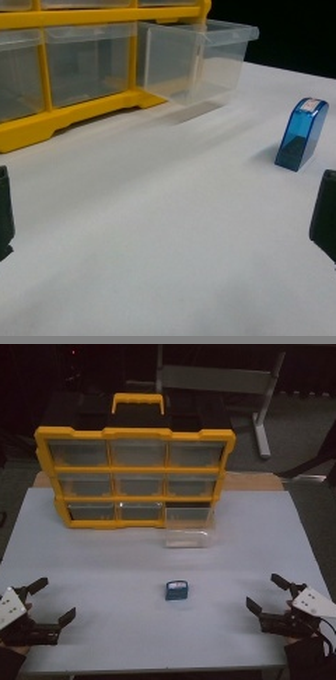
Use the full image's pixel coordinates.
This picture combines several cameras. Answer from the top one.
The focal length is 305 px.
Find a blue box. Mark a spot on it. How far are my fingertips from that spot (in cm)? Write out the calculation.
Where the fingertips would meet: at (158, 188), depth: about 11.4 cm
Blue box: at (303, 133), depth: about 26.3 cm
Ahead = object depth - fingertip depth = 26.3 - 11.4 = 14.9 cm
Right of the fingertips: about 13.8 cm
Down from the fingertips: about -3.8 cm
Straight-line distance = sqrt(ahead^2 + right^2 + down^2) = sqrt(14.9^2 + 13.8^2 + (-3.8)^2) = 20.7 cm
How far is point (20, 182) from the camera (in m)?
0.253
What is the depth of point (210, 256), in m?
0.189
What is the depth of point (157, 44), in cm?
34.6
